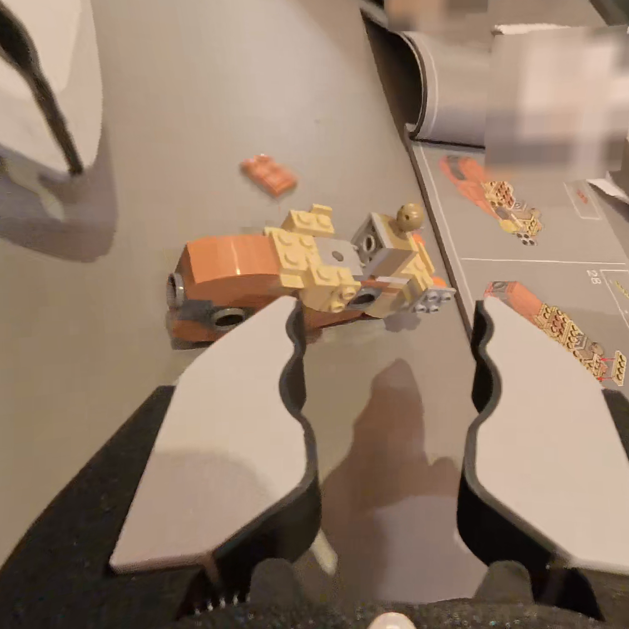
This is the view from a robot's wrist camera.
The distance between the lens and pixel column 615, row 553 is 0.06 m.
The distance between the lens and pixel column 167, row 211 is 0.21 m.
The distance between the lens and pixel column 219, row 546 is 0.06 m.
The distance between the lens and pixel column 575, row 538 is 0.06 m.
